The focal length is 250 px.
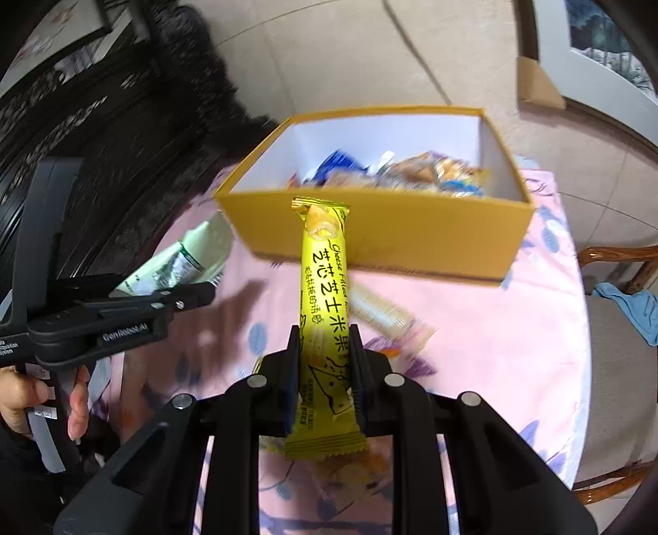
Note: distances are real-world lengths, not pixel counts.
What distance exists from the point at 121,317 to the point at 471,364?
0.28 meters

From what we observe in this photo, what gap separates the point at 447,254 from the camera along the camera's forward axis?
0.24 metres

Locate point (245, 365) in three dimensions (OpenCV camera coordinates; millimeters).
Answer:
(-95, 111, 270)

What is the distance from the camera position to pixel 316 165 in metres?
0.47

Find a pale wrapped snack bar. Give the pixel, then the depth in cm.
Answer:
[387, 313], 24.4 cm

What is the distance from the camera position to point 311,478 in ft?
0.59

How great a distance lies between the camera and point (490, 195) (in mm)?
286

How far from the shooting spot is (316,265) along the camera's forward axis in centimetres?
12.7

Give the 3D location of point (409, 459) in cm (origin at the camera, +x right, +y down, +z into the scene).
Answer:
(2.0, 4.4, 4.5)

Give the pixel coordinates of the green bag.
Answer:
[185, 255]

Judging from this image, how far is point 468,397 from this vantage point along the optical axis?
0.06 metres

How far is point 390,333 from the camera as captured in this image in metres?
0.25

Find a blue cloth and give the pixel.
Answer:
(629, 305)

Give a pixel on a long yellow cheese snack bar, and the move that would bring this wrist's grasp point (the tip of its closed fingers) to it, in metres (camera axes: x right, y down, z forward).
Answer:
[325,288], offset (-0.002, -0.027, -0.008)

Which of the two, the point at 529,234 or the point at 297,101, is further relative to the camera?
the point at 297,101

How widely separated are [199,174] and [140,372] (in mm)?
419

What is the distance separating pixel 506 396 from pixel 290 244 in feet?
0.99

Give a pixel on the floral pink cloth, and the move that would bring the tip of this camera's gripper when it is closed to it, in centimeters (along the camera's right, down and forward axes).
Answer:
(494, 329), offset (17.4, 2.6, 8.9)

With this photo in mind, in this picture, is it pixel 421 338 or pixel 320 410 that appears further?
pixel 421 338

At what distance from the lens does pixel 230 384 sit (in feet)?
0.85

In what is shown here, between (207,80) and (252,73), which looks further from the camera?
(252,73)

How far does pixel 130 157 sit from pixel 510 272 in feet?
2.15
